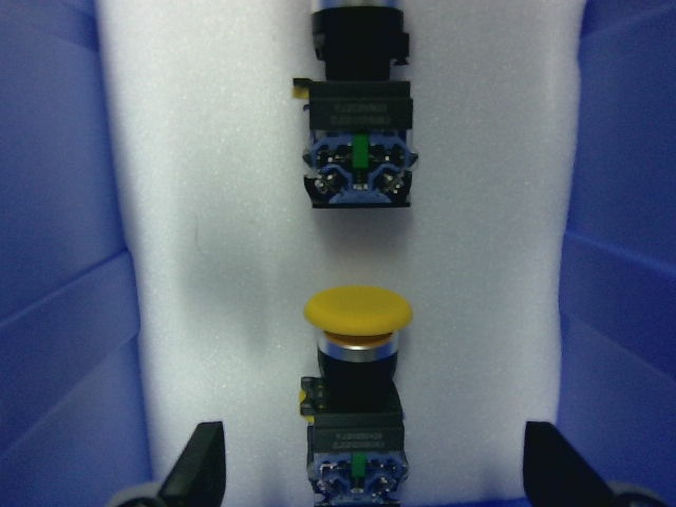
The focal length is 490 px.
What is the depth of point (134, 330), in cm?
18.8
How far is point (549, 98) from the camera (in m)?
0.180
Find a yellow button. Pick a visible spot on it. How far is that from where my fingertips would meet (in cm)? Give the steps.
Where the fingertips would meet: pixel (378, 431), depth ≈ 16.0 cm
Yellow button: pixel (353, 311), depth ≈ 17.5 cm
Ahead = object depth - fingertip depth = 17.5 - 16.0 = 1.5 cm
Right of the fingertips ≈ -0.8 cm
Down from the fingertips ≈ -3.8 cm
Straight-line distance = sqrt(ahead^2 + right^2 + down^2) = sqrt(1.5^2 + (-0.8)^2 + (-3.8)^2) = 4.2 cm
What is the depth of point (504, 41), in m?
0.175
